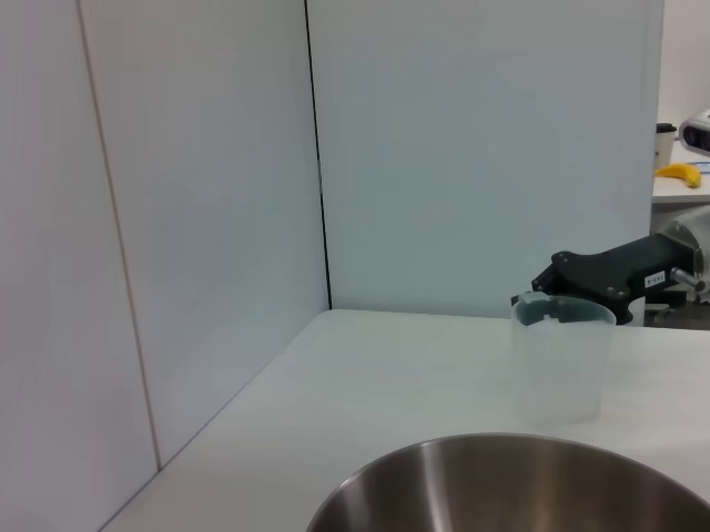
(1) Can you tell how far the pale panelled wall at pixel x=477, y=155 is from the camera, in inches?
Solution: 31.0 in.
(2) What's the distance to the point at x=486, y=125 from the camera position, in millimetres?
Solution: 772 mm.
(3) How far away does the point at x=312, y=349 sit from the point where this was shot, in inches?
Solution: 31.2 in.
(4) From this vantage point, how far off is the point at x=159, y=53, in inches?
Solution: 20.8 in.
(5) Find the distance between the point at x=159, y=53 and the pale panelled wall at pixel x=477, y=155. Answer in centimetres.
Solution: 39.6 cm.
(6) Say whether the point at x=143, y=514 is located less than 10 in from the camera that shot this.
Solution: No.
